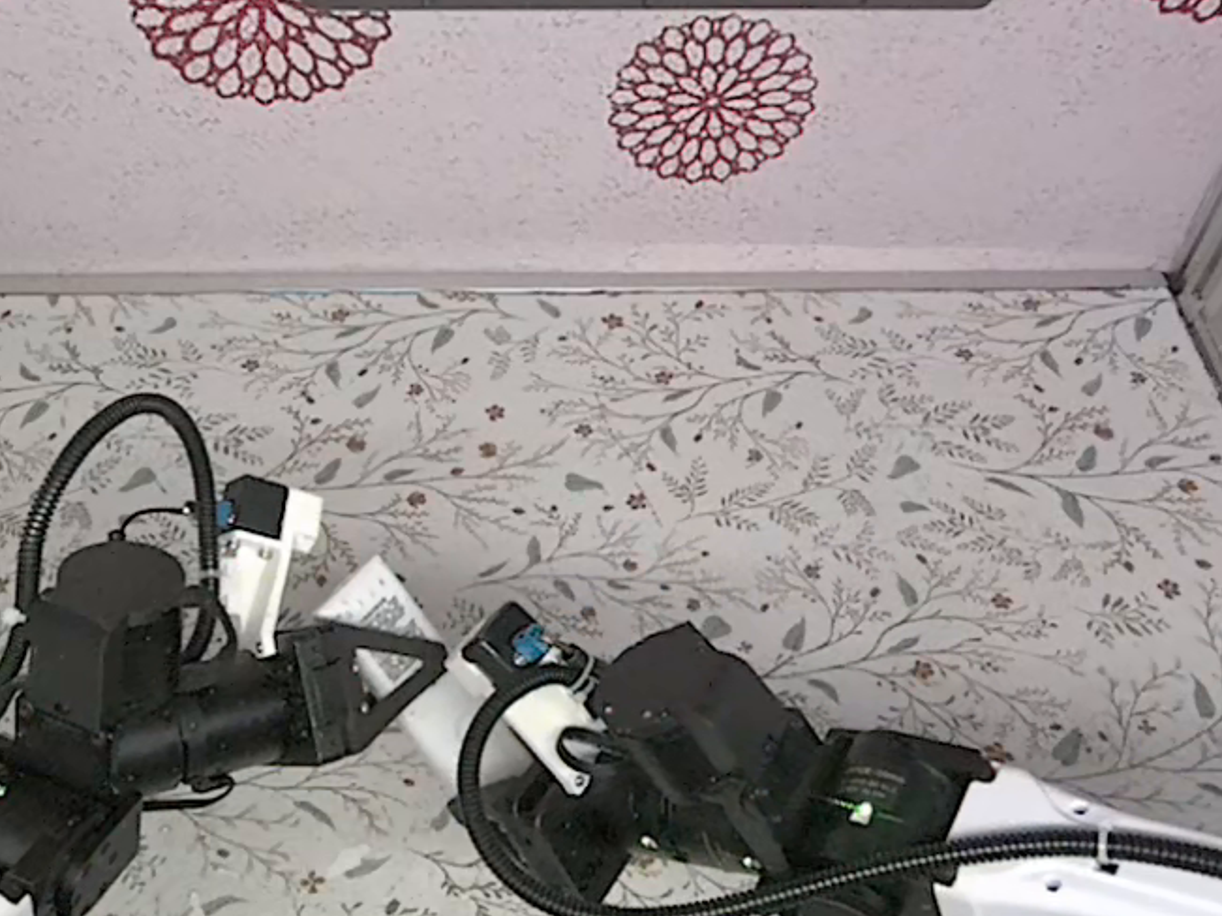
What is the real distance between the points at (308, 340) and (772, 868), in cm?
71.9
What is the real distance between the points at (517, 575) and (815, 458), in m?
0.267
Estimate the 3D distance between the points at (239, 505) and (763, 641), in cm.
45.5
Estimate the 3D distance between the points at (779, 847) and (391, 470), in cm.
57.3
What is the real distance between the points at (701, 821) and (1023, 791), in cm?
14.2
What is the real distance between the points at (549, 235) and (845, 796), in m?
0.755
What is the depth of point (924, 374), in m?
1.174
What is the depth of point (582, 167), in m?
1.195
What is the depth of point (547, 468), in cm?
111.2
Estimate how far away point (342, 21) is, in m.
1.083
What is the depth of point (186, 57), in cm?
110.4
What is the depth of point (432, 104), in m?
1.144
